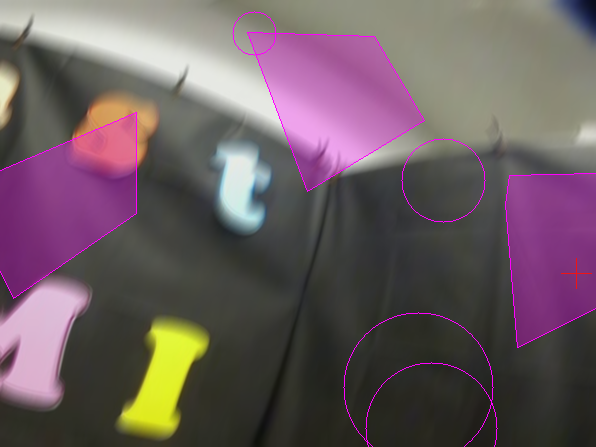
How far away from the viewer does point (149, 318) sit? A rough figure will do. 845 mm
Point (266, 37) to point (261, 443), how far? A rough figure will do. 2119 mm
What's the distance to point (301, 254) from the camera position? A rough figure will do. 1262 mm
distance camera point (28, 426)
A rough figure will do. 568 mm
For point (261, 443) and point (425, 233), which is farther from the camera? point (425, 233)
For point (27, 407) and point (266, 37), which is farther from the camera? point (266, 37)
